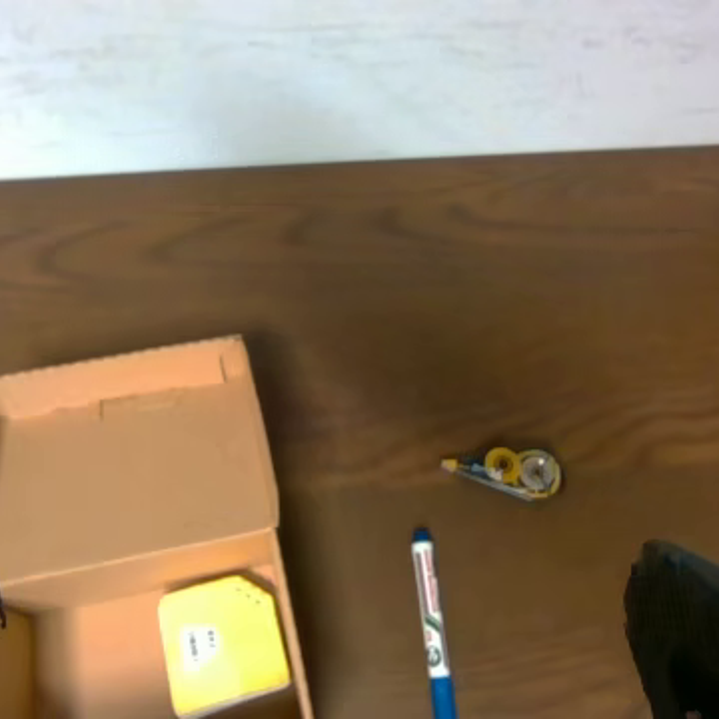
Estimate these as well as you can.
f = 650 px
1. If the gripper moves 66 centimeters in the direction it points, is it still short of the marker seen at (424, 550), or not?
No.
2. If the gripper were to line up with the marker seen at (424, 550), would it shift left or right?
Right.
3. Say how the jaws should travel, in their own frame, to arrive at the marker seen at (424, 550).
Right 8.7 centimeters, down 26.3 centimeters, forward 31.1 centimeters.
